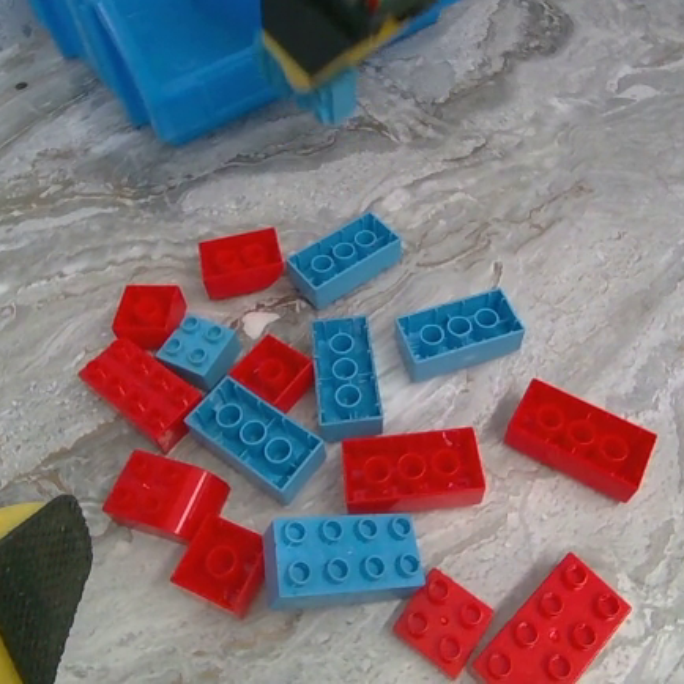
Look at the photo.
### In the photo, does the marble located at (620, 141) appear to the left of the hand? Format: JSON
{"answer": false}

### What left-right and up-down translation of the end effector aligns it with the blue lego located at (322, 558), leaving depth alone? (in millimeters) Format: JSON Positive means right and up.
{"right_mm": -23, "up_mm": -129}

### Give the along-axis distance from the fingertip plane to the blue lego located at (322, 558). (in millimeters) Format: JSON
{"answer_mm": 113}

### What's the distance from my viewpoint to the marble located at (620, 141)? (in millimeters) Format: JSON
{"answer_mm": 463}

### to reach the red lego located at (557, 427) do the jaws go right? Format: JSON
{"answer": true}

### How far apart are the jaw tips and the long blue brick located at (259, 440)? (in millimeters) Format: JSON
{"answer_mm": 213}

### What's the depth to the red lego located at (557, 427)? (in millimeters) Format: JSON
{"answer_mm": 299}

